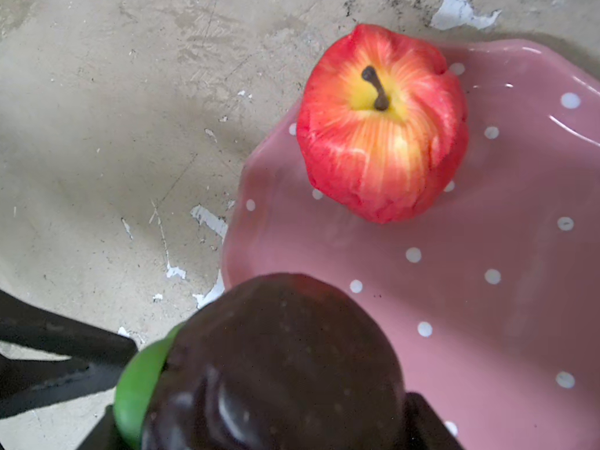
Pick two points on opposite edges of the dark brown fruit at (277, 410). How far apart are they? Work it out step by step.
Real size ~ 5.0 cm
Endpoints: (146, 410), (404, 410)
Size in pixels = 404 - 146 = 258 px
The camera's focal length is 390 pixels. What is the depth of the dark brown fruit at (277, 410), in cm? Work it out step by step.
Distance from the camera = focal length * real size / size in pixels = 390 * 5.0 / 258 = 7.6 cm
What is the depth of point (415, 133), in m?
0.13
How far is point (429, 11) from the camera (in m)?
0.21
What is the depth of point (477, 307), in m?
0.17
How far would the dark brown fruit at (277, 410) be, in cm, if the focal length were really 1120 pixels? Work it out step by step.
Distance from the camera = focal length * real size / size in pixels = 1120 * 5.0 / 258 = 21.7 cm
